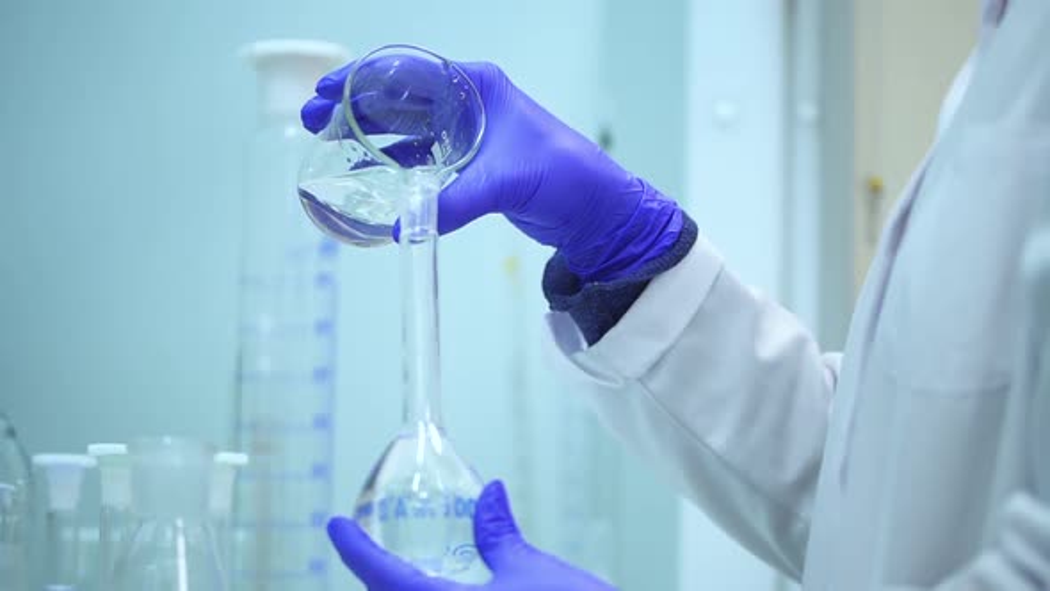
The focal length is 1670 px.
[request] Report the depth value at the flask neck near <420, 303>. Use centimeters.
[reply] Close to 70.3 centimeters.
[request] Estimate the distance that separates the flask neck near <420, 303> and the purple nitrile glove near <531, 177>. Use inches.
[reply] Best guess: 4.8 inches.
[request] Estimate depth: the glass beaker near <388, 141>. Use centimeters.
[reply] Its depth is about 73.7 centimeters.
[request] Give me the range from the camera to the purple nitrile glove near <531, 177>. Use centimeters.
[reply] Somewhere near 79.9 centimeters.
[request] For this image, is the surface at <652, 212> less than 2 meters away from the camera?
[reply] yes
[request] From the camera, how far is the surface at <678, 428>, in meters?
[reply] Depth: 0.863 meters.
